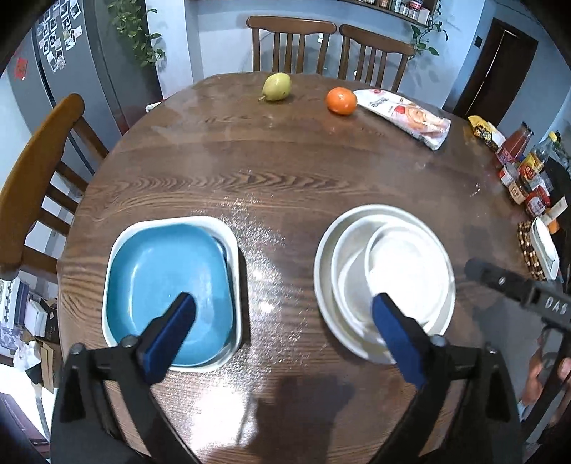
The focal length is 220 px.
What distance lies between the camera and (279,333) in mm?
188

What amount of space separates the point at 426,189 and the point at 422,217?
0.066 meters

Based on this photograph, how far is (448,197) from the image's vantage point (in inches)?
11.65

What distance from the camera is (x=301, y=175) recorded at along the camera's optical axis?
0.929ft

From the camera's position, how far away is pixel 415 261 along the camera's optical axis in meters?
0.165

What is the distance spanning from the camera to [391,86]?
997mm

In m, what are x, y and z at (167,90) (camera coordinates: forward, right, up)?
(0.983, -0.739, 0.884)

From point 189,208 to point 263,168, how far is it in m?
0.110

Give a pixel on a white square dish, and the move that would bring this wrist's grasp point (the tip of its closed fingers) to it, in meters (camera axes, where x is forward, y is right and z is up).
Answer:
(232, 250), offset (0.065, -0.050, 0.020)

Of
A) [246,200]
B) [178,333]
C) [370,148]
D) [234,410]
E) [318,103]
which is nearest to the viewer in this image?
[178,333]

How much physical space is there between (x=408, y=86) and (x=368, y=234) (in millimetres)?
1539

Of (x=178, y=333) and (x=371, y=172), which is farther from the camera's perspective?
(x=371, y=172)

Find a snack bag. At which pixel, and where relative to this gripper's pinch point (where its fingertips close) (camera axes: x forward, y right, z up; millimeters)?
[407, 116], offset (210, 238, 268)

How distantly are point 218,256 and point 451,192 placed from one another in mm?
383

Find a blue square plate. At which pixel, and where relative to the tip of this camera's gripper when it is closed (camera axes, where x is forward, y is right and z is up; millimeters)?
(168, 282), offset (58, -116, -13)

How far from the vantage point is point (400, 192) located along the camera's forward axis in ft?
0.936

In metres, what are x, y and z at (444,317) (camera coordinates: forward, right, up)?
(0.147, 0.140, -0.074)

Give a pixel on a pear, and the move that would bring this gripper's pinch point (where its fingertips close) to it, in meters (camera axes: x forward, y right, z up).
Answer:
(277, 86), offset (0.214, -0.019, 0.311)

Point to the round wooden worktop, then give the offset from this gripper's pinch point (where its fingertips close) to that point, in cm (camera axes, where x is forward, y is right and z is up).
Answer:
(286, 171), offset (15.3, -0.1, 11.8)

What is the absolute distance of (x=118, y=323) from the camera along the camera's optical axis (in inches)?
5.91

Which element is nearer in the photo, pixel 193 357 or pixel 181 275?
pixel 193 357

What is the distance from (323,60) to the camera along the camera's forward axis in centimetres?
85.3
